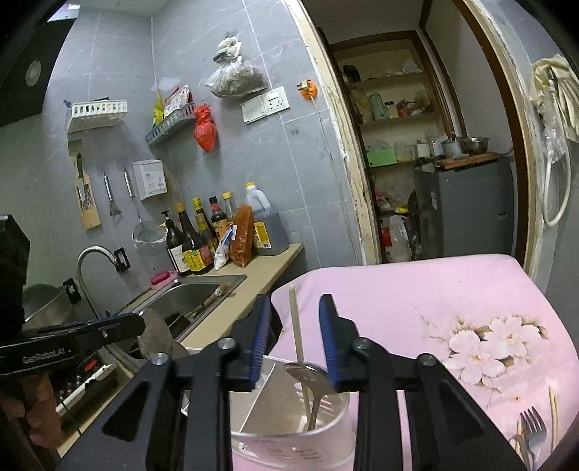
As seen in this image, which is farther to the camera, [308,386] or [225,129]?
[225,129]

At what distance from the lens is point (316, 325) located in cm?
35.2

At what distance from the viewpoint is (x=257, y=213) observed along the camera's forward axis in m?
0.718

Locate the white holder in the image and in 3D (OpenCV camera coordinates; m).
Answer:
[336, 431], at (0.029, 0.118, 0.101)

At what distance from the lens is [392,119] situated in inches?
60.32

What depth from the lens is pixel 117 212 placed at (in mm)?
645

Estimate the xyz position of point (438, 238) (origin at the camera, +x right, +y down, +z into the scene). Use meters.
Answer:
(0.801, -0.033, 1.018)

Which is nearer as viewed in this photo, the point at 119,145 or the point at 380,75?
the point at 119,145

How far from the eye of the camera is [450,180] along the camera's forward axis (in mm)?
803

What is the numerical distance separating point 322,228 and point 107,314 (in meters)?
0.740

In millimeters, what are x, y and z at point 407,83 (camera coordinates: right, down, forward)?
(1029, -1421, 1380)

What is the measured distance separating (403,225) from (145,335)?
1656mm

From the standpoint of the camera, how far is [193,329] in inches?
16.90

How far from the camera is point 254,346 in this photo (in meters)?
0.079

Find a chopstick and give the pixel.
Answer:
[297,337]

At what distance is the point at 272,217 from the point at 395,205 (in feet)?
4.796

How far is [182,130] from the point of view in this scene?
78.9 cm

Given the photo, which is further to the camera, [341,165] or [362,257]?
[362,257]

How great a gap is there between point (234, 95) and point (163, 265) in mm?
712
